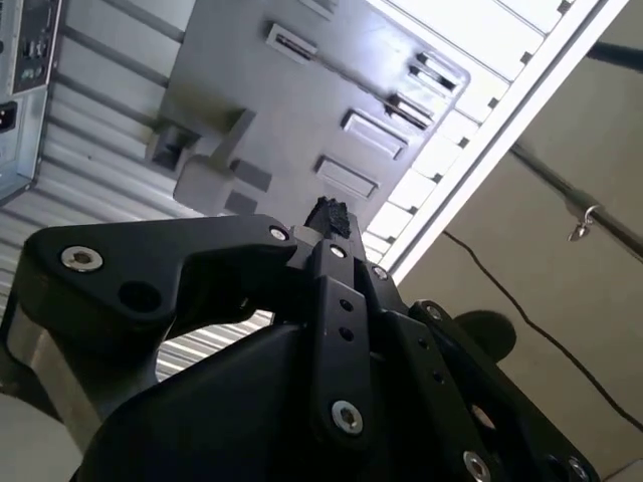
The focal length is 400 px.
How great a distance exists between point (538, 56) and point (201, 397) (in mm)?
366

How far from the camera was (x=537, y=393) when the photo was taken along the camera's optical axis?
5.915 ft

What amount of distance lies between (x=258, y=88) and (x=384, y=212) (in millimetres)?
165

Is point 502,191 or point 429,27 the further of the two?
point 502,191

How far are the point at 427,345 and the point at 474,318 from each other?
5.230 ft

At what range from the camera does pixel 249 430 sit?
6.1 cm

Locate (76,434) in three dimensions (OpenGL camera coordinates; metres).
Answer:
(-0.039, -0.031, -0.063)

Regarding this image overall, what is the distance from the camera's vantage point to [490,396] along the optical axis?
9.3 centimetres

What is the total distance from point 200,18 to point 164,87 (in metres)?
0.066

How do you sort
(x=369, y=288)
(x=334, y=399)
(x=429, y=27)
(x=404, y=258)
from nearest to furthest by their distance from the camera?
(x=334, y=399) < (x=369, y=288) < (x=429, y=27) < (x=404, y=258)

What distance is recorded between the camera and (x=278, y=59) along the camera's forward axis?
31.6 centimetres

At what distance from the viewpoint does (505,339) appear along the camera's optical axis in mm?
1595

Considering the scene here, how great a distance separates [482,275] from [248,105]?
1.305 metres

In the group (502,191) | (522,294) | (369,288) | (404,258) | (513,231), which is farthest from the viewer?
(522,294)

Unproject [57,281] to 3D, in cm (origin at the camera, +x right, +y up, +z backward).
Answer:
(-4.2, -0.7, -6.3)

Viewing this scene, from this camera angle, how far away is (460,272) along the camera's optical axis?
4.697 feet

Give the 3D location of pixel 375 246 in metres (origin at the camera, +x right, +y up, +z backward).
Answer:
(0.058, -0.007, -0.420)

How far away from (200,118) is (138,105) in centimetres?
5.6

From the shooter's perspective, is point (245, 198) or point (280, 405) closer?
point (280, 405)

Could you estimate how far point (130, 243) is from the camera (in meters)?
0.079

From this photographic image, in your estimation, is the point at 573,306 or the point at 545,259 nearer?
the point at 545,259

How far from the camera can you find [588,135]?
3.800ft

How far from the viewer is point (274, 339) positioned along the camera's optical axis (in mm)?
82
